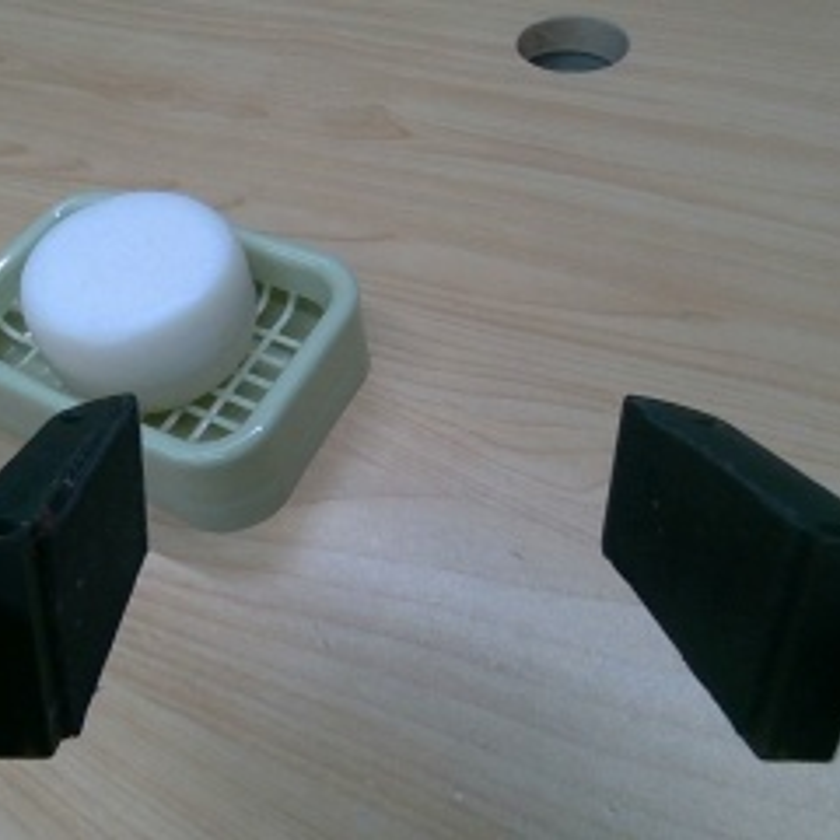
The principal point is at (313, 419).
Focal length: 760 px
Q: quick one: x, y, z of the round white soap bar from the camera in inches? axes x right, y up, z backward.
A: [-1.9, 1.4, -8.1]
